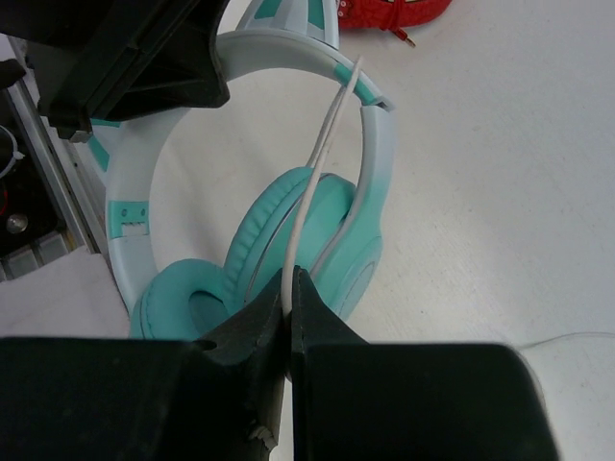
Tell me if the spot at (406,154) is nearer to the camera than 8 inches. No.
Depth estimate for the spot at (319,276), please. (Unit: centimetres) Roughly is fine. About 15 centimetres.
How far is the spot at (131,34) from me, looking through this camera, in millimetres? About 118 millimetres.
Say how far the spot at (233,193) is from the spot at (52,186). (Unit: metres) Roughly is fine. About 0.18 metres.
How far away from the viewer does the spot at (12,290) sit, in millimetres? About 346 millimetres.
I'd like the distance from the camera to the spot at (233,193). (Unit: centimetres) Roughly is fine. About 37 centimetres.
